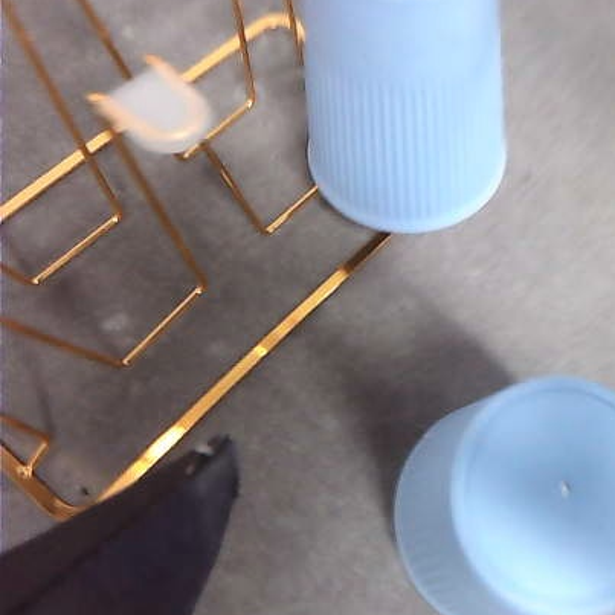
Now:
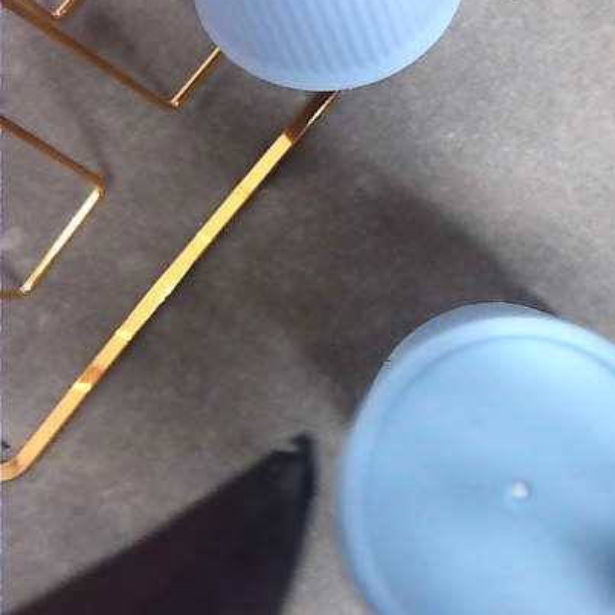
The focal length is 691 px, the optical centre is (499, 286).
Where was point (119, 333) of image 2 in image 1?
[199, 404]
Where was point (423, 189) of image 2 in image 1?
[452, 312]
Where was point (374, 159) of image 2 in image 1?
[416, 286]
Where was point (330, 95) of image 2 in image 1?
[387, 236]
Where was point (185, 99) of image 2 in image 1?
[277, 228]
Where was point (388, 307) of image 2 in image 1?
[417, 401]
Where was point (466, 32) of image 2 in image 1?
[492, 201]
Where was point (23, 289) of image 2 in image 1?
[124, 361]
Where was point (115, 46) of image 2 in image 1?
[224, 185]
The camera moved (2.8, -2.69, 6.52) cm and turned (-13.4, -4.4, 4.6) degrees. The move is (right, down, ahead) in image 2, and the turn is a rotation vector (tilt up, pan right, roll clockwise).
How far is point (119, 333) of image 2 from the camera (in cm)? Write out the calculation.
In image 1: (199, 404)
Lens distortion: small
With the camera's turn undone = (199, 404) rotated by (13.4, 4.4, -4.6) degrees = (268, 261)
Disparity in x = 268 - 119 = 149 px
Pixels from centre = 268 - 499 = -231 px
Depth = (focal length * move right - pixels from centre * move ahead) / disparity = (691 * 2.8 - (-231) * 6.52) / 149 = (1934.8 - (-1506.12)) / 149 = 3440.92 / 149 = 23.1 cm
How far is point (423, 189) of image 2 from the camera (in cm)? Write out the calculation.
In image 1: (452, 312)
Lens distortion: small
With the camera's turn undone = (452, 312) rotated by (13.4, 4.4, -4.6) degrees = (501, 150)
Disparity in x = 501 - 423 = 78 px
Pixels from centre = 501 - 499 = 2 px
Depth = (focal length * move right - pixels from centre * move ahead) / disparity = (691 * 2.8 - 2 * 6.52) / 78 = (1934.8 - 13.04) / 78 = 1921.76 / 78 = 24.6 cm
